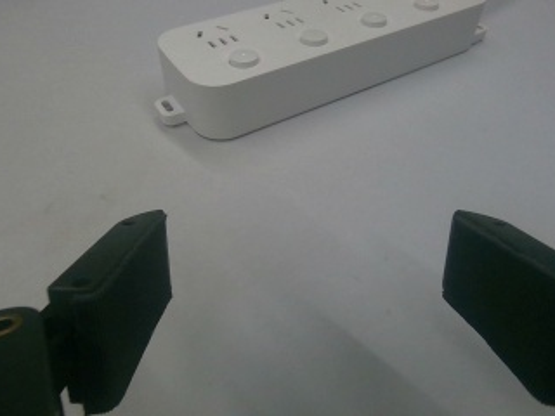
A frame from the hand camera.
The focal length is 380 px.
**Question:** How much distance separates the camera from the spot at (472, 134) in centimeters? Just the number.
**Answer:** 20.0

**Question:** Looking at this photo, is the spot at (73, 255) farther from the camera than the strip @ (314, 59)?
**Answer:** Nope.

**Question:** does the spot at (269, 278) sit further than 20 cm away from the lens
**Answer:** Nope.

**Question:** The spot at (547, 331) or the spot at (325, 89): which one is farther away from the camera?
**Answer:** spot at (325, 89)

**Question:** please estimate depth for the spot at (313, 158)
Answer in centimeters. Just the number.
**Answer:** 18.5

**Question:** i need the depth for the spot at (117, 314)
Answer in centimeters. Just the number.
**Answer:** 6.8

**Question:** The strip @ (314, 59) and the spot at (472, 134): distance in centimeters? Just the number.
**Answer:** 9.2

